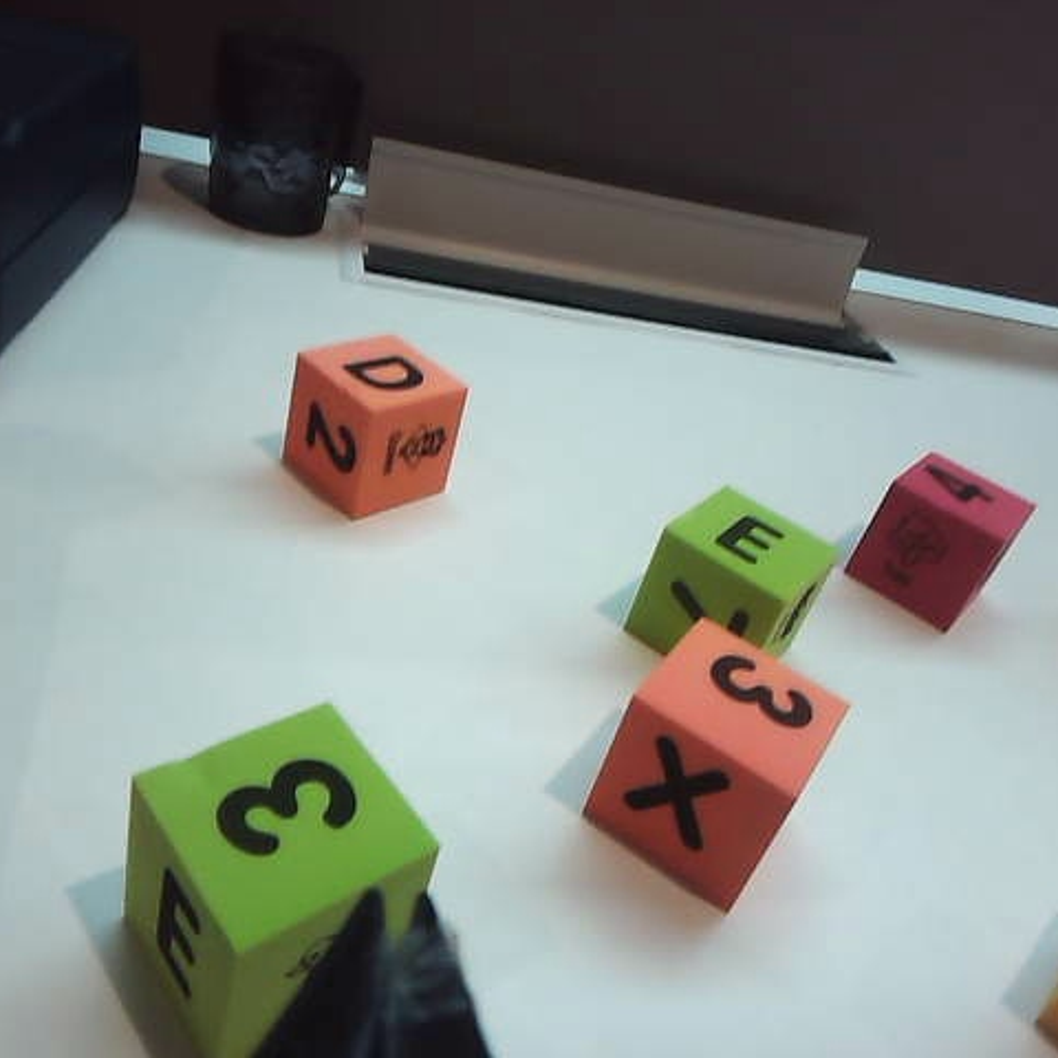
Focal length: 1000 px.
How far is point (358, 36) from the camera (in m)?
0.646
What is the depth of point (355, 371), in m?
0.397
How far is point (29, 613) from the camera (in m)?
0.323
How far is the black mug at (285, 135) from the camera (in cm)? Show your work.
Real size ≈ 8.3 cm
Edges: (218, 127), (349, 144)
Size in pixels = √((349 - 218)² + (144 - 127)²) = 132 px
Distance from the camera = focal length · real size / size in pixels = 1000 · 8.3 / 132 = 62.9 cm
